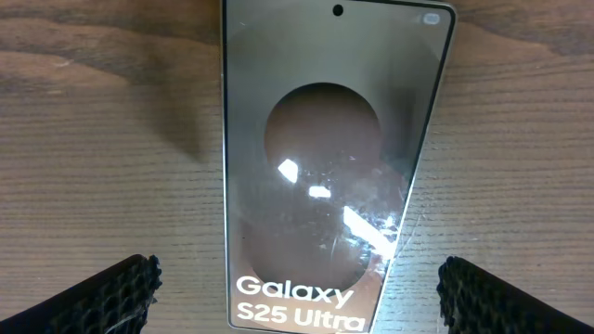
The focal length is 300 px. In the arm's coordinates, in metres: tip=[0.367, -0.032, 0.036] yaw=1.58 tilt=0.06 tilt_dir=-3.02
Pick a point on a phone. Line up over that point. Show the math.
Phone: pixel (332, 63)
Going straight down, the gripper lands at: (298, 212)
Gap right in the picture ≈ 0.012 m
Gap up in the picture ≈ 0.061 m
Picture right, in the arm's axes = (cos(yaw), sin(yaw)) = (cos(1.58), sin(1.58)) = (-0.009, 1.000)
Picture up, in the arm's axes = (-sin(yaw), cos(yaw)) = (-1.000, -0.009)
Move = gap right × picture right + gap up × picture up = 0.012 × (-0.009, 1.000) + 0.061 × (-1.000, -0.009) = (-0.061, 0.011) m
Goal = tip + move = (0.367, -0.032) + (-0.061, 0.011) = (0.306, -0.021) m
Length of the move = √((-0.061)² + 0.011²) = 0.062 m
Already lined up (within 0.02 m)? 0.062 ≥ 0.02, so no
